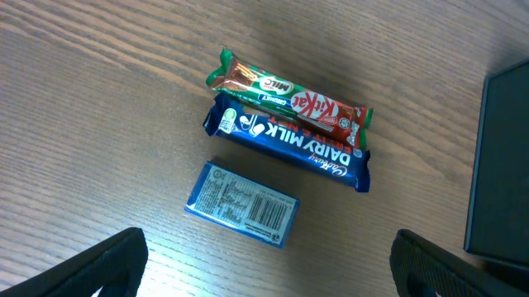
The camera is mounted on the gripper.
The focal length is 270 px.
To be level with the blue wrapper seen at column 237, row 123, the gripper must still advance 0.13 m.
The left/right displacement of the blue wrapper seen at column 237, row 123 relative to the tool tip is 0.02 m left.
The blue packet seen at column 230, row 200 lies to the gripper's left.
In the pointing direction, the distance still to close between the jaws and the blue packet seen at column 230, row 200 is 0.09 m.
